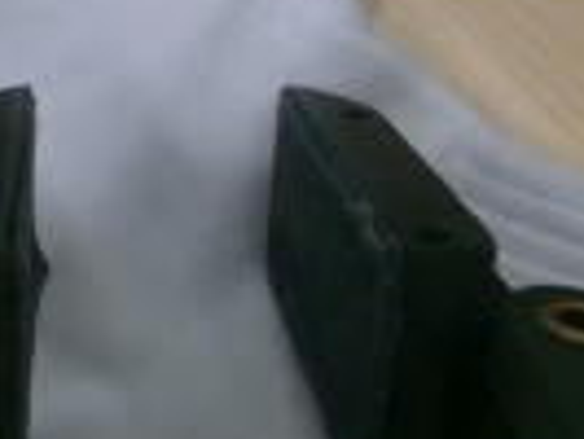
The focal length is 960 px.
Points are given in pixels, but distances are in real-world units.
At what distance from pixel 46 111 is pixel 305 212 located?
0.138 ft

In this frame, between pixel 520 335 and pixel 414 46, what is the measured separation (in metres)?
0.061

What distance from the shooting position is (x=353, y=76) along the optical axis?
0.107m

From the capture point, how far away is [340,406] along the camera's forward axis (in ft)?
0.276

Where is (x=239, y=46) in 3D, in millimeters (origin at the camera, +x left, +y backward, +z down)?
(6, -106, -19)

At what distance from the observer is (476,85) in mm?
123

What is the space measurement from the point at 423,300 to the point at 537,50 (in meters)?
0.060

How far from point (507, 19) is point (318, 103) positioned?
4.2 centimetres

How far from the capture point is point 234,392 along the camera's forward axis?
0.328 feet

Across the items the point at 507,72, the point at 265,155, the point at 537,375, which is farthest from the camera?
the point at 507,72

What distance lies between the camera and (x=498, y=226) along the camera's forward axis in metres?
0.118

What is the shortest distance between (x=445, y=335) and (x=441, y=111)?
0.051 m

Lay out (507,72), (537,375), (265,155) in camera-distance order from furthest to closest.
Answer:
(507,72) → (265,155) → (537,375)

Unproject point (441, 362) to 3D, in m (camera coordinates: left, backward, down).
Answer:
(-0.010, -0.077, 0.010)

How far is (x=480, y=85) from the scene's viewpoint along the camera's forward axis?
0.405 ft

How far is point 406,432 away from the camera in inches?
3.10

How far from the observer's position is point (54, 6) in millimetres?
126

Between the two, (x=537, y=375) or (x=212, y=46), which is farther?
(x=212, y=46)

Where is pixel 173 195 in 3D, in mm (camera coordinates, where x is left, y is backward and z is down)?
(12, -100, -2)

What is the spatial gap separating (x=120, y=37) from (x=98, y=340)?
4.1 cm

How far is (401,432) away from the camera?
0.079 m

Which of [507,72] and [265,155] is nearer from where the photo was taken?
[265,155]
